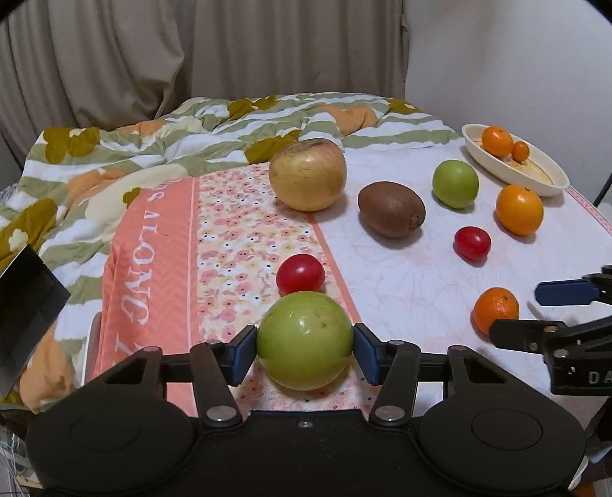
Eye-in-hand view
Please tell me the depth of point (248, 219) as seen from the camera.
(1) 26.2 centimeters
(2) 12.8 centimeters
1
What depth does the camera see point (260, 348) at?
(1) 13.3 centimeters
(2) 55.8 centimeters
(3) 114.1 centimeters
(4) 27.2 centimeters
1
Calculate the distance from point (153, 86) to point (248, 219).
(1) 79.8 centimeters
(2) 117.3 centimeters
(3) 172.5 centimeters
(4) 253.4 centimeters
2
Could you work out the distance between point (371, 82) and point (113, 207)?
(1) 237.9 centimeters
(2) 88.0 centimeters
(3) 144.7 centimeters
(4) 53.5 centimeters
3
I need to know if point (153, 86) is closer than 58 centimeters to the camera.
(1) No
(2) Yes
1
